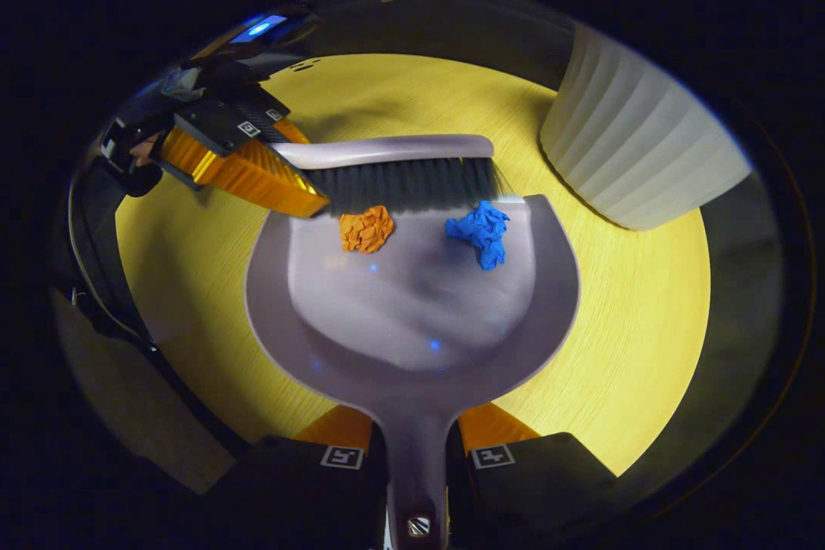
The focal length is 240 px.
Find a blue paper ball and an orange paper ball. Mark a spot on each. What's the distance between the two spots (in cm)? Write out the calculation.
Blue paper ball: pixel (483, 229), depth ~ 16.7 cm
Orange paper ball: pixel (367, 228), depth ~ 17.2 cm
Gap across the image ~ 8.4 cm
Depth gap = 17.2 - 16.7 = 0.5 cm
Straight-line distance = sqrt(gap across the image**2 + depth gap**2) = sqrt(8.4**2 + 0.5**2) = 8.4 cm
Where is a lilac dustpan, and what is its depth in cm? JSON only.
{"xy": [412, 305], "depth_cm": 16.9}
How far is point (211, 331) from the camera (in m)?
0.181
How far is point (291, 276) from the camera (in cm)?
17.1
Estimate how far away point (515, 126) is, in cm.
24.6
